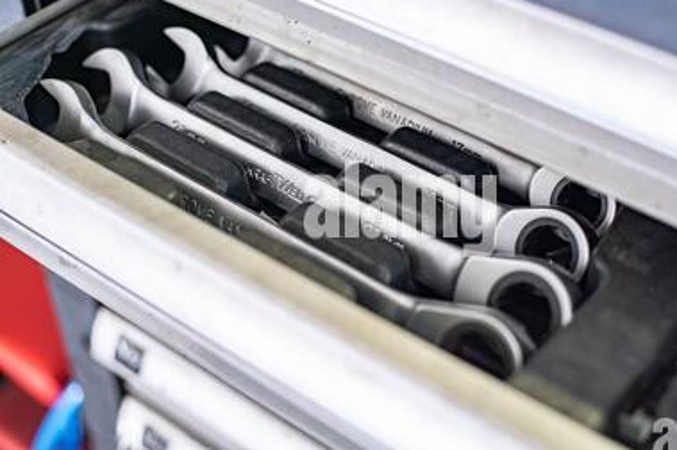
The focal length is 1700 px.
From where the picture was taken, the open-end wrench at pixel <258, 231> is about 686 mm away.
